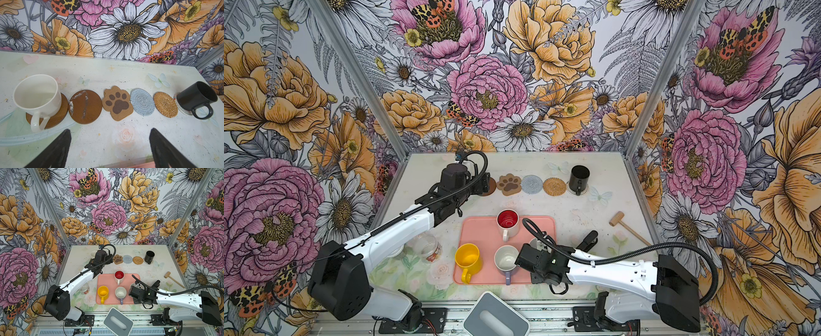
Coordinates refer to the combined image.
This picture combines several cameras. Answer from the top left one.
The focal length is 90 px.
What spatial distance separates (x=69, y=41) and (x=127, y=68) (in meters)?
0.286

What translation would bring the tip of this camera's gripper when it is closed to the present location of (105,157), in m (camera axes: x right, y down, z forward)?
(-0.015, 0.141, 0.171)

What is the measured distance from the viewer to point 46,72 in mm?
359

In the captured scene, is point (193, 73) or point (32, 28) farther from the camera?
point (193, 73)

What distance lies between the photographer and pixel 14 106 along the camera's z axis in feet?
0.909

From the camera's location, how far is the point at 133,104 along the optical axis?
0.368 meters

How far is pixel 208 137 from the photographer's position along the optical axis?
374mm

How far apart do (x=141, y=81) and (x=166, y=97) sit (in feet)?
0.415

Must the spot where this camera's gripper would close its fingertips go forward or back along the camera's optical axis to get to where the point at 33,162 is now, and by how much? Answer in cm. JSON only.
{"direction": "back", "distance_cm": 3.4}

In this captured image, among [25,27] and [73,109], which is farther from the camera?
[25,27]

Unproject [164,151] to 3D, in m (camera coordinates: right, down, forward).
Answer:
(0.041, 0.048, 0.075)

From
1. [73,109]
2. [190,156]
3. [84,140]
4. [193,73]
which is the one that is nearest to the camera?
[84,140]

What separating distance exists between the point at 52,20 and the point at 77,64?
16.9cm

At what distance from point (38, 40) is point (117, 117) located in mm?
429

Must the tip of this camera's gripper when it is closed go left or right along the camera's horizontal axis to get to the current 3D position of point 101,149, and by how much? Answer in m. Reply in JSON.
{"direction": "left", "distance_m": 0.027}

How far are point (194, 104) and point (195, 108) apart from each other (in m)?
0.028

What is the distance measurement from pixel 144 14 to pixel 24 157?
54.6cm

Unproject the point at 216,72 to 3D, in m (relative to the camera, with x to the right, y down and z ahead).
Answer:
(0.636, -0.069, 0.583)

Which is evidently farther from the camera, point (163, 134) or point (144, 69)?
point (144, 69)

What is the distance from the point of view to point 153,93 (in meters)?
0.428

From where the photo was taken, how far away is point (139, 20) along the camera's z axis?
14.64 inches

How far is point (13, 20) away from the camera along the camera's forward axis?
314 millimetres

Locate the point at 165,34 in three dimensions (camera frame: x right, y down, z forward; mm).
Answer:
(250, -216, 438)

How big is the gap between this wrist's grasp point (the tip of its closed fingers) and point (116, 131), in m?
0.233

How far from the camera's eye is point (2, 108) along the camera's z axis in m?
0.268

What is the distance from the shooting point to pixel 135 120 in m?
0.341

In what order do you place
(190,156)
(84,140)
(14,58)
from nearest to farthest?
(84,140) → (190,156) → (14,58)
